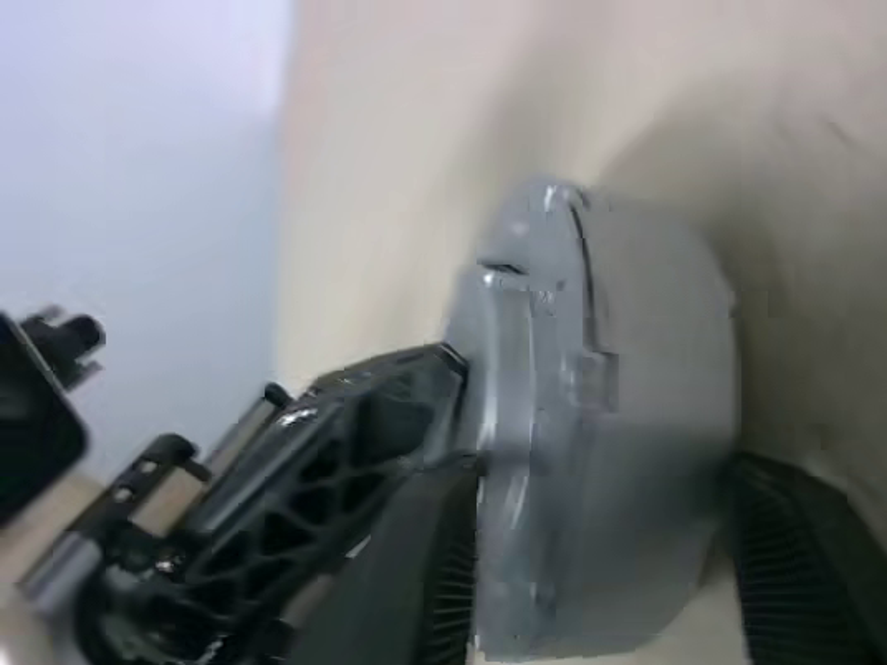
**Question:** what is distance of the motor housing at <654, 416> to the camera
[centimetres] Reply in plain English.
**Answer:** From the lens, the motor housing at <654, 416> is about 8.9 cm away.

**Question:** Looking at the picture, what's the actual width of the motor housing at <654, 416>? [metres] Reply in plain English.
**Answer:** The motor housing at <654, 416> measures 0.042 m across.

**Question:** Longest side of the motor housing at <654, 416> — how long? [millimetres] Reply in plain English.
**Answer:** In real life, the motor housing at <654, 416> is about 75 mm long.

